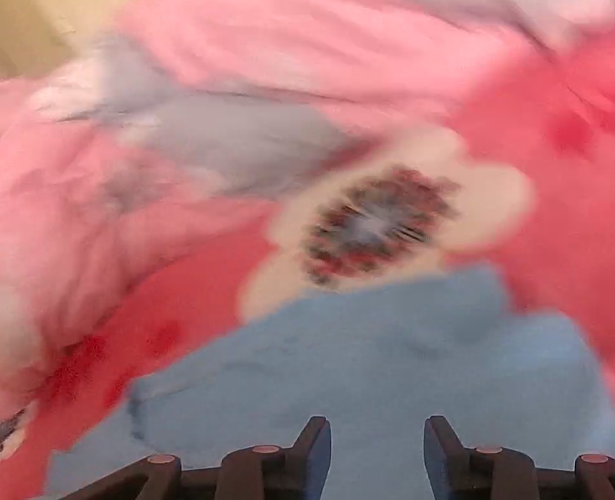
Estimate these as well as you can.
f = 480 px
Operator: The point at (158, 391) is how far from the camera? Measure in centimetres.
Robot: It's 37.7 centimetres away.
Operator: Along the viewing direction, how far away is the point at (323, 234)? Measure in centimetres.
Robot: The point at (323, 234) sits about 40.5 centimetres away.
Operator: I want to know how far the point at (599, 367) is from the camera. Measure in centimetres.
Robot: Estimated at 17.3 centimetres.
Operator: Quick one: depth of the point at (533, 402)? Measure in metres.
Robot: About 0.182 metres from the camera.
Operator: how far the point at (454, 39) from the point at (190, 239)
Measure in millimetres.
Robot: Just about 330 millimetres.
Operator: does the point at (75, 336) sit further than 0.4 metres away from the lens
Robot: yep
